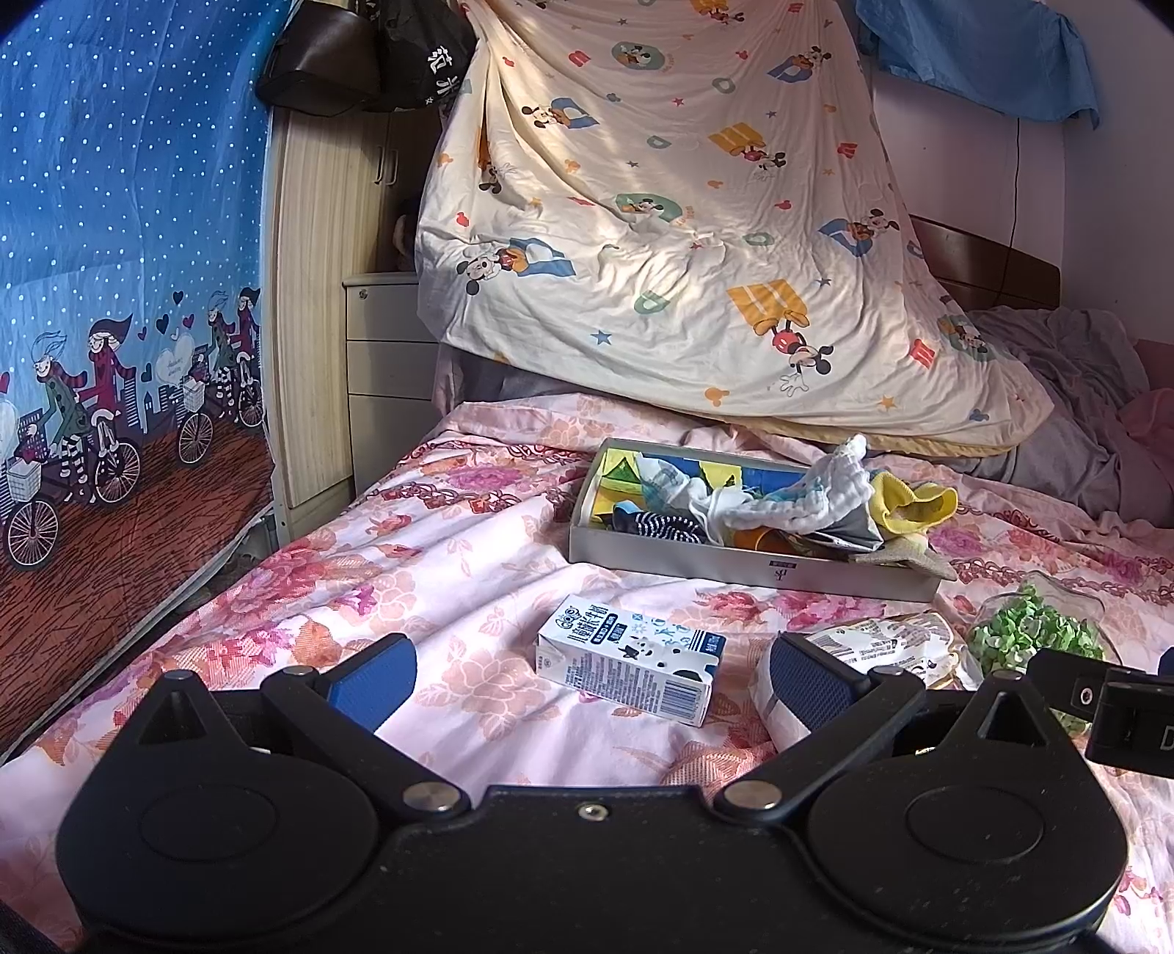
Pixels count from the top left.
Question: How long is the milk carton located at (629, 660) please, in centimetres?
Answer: close to 11.4 centimetres

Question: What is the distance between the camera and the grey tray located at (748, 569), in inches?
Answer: 18.2 inches.

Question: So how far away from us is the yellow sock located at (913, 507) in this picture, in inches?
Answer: 17.5 inches or so.

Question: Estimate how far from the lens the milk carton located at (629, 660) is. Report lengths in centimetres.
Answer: Its depth is about 32.6 centimetres.

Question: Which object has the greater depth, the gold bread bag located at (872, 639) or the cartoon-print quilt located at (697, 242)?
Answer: The more distant is the cartoon-print quilt.

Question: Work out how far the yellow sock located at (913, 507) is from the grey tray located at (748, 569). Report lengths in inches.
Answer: Roughly 6.7 inches.

